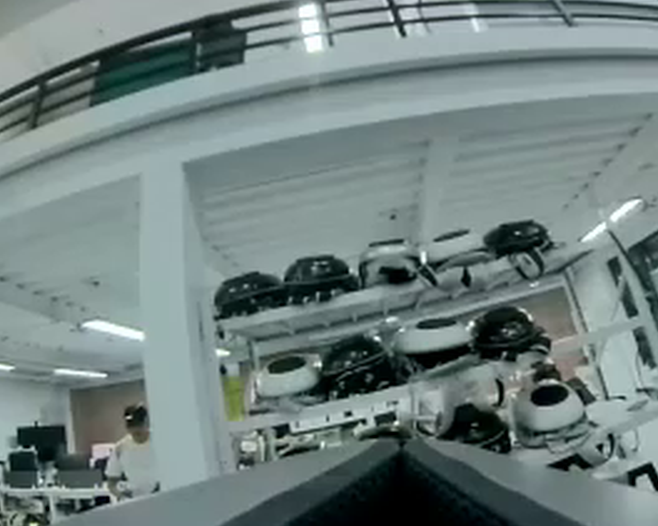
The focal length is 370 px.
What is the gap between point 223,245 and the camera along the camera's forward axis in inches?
129.46

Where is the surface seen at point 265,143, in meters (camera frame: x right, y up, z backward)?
(-0.309, 0.565, -1.756)

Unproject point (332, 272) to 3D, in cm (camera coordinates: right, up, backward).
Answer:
(1.5, -4.2, -160.4)

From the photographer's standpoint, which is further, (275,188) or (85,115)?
(275,188)

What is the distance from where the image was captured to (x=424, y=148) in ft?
7.950

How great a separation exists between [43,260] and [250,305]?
239.8 cm

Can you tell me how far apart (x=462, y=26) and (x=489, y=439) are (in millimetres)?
2540

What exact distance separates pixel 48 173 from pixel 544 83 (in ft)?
9.078

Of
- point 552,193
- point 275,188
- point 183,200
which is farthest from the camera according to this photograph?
point 552,193

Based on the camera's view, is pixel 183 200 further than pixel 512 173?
No

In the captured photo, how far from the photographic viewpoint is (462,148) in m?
2.461

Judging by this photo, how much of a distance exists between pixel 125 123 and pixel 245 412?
1.529 metres

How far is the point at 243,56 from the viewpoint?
2264 millimetres

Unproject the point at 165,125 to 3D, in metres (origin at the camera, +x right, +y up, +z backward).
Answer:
(-0.862, 0.702, -1.868)

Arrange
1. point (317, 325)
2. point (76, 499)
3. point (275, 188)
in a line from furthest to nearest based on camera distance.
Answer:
point (76, 499) → point (275, 188) → point (317, 325)

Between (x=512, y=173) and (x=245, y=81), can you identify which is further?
(x=512, y=173)

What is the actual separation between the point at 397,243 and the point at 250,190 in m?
1.316

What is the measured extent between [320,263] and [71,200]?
55.00 inches

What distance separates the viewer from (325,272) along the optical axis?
159.0 cm

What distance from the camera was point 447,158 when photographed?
2.384m

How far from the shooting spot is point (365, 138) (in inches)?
71.97

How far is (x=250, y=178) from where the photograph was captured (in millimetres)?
1995

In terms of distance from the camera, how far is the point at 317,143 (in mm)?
1812
